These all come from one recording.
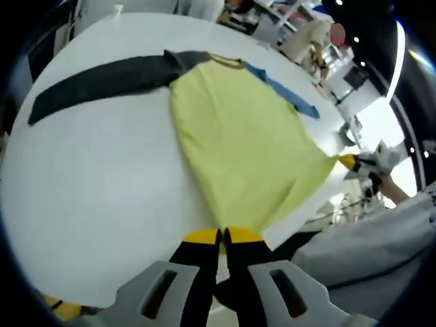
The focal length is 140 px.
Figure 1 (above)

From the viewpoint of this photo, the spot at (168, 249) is 4.8 inches away.
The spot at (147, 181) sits 5.8 inches from the camera.
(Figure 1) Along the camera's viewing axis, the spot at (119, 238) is 4.0 inches out.
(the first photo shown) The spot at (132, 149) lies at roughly 6.1 inches from the camera.
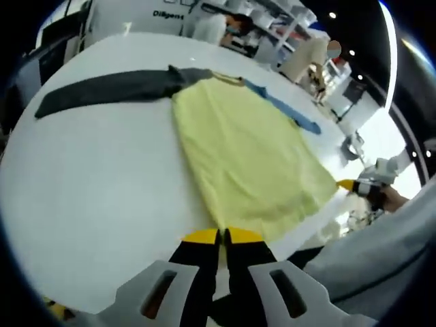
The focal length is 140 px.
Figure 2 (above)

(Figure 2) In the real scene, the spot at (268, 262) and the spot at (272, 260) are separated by 0.1 inches, point to point.
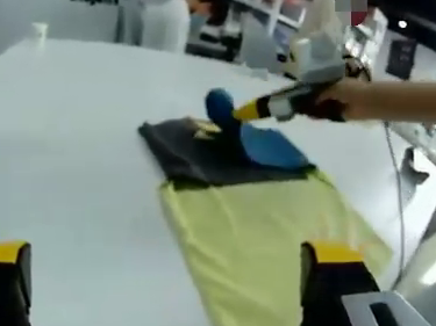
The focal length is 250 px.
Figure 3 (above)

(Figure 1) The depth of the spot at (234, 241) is 3.5 inches.
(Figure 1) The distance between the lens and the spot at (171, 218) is 5.5 inches.
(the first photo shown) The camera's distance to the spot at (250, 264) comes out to 2.5 inches.
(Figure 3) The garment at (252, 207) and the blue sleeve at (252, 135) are 9.3 inches apart.
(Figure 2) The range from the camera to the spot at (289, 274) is 1.8 inches.
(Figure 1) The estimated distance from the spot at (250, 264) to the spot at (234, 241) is 1.0 inches.
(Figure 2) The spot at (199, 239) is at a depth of 3.3 inches.
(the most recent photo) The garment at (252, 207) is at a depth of 14.9 inches.
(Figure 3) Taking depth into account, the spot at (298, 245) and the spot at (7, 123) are 20.4 inches apart.
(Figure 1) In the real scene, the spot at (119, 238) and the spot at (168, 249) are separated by 2.0 inches, point to point.
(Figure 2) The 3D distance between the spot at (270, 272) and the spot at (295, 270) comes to 0.5 inches.
